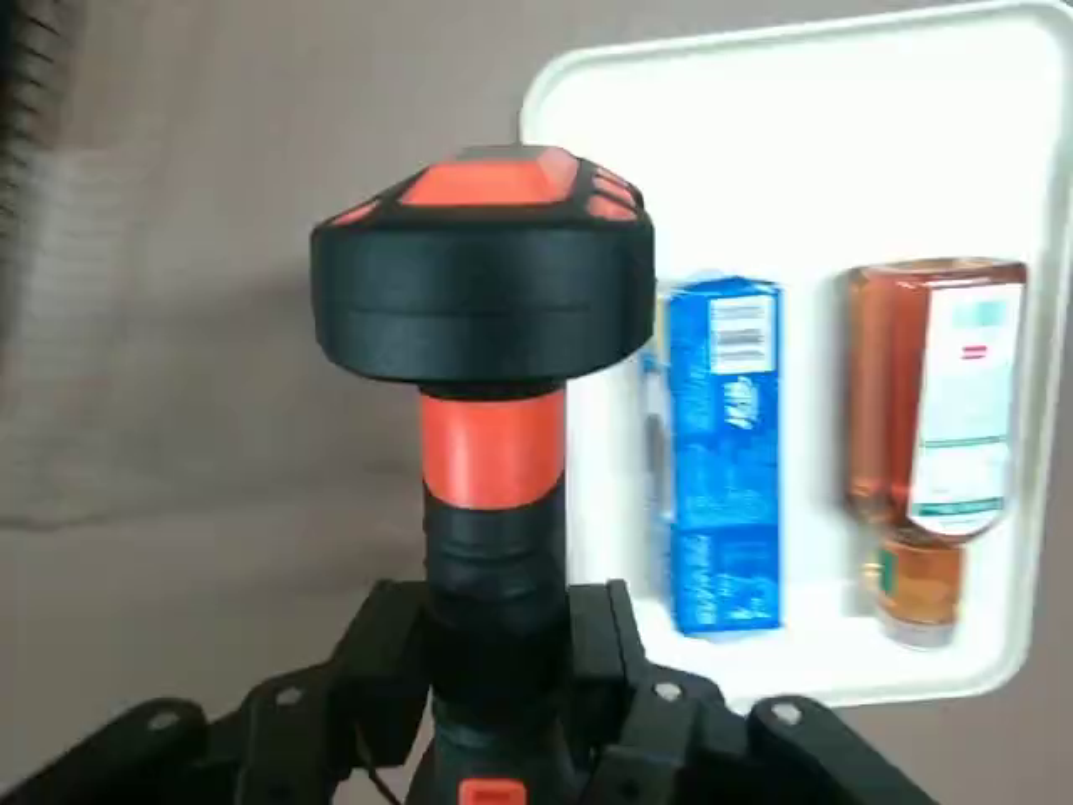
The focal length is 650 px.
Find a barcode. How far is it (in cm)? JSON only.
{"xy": [741, 336], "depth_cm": 28.8}
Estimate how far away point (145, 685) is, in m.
0.414
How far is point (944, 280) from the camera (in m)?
0.281
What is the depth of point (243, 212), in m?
0.333
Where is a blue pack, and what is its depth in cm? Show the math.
Position in the image: (725, 487)
Opposite edges: (721, 631), (722, 279)
Size in pixels = sqrt((722 - 721)^2 + (631 - 279)^2) = 352 px
Actual size ≈ 17.5 cm
Depth = focal length * actual size / size in pixels = 650 * 17.5 / 352 = 32.3 cm
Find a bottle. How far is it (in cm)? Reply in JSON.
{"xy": [964, 394], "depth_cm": 29.0}
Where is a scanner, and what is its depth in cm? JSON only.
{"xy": [488, 285], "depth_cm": 8.5}
